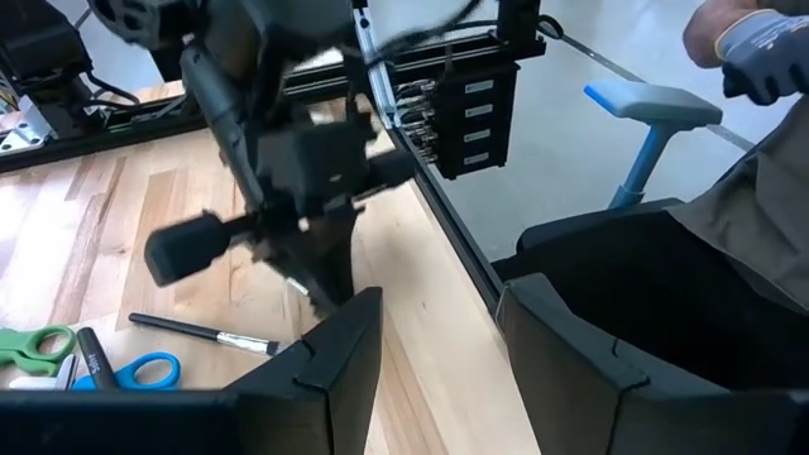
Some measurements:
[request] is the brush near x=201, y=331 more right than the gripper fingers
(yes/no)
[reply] No
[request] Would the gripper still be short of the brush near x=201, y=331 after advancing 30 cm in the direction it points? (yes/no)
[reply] No
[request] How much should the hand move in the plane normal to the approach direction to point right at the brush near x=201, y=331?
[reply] 16.3 cm to the left, 11.6 cm down
